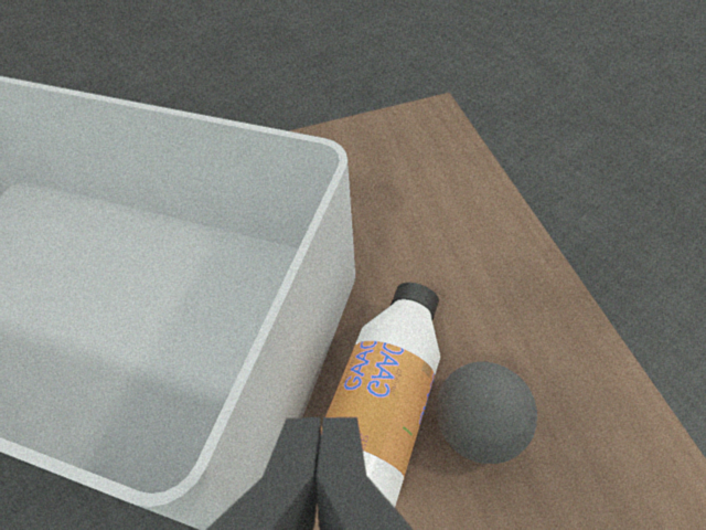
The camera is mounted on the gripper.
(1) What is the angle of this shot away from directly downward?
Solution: 35°
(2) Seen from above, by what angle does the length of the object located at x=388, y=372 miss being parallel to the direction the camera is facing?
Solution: 25°
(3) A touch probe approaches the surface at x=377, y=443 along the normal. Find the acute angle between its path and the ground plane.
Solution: 70°
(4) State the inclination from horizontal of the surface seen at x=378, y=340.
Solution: 23°
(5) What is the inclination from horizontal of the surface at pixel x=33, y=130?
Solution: 90°
